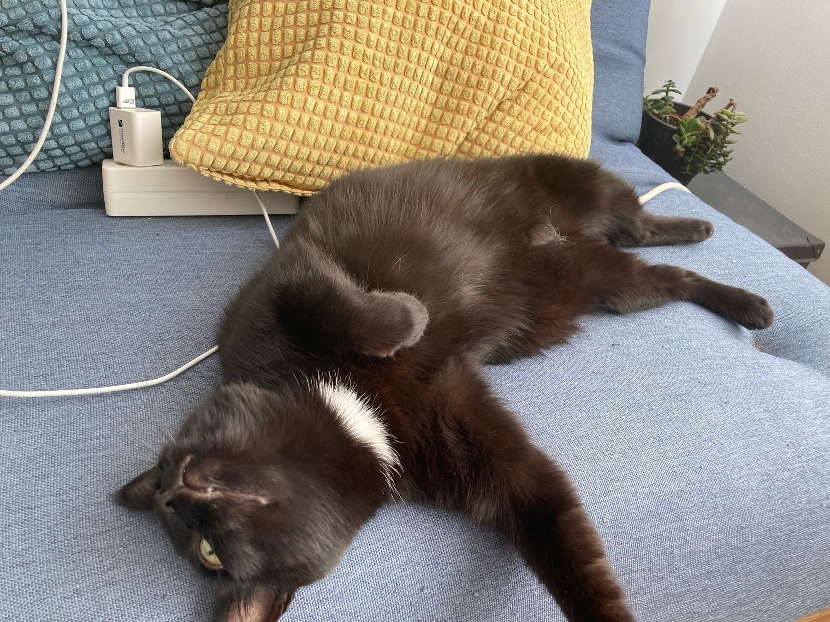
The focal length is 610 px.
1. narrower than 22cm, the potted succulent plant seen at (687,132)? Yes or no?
yes
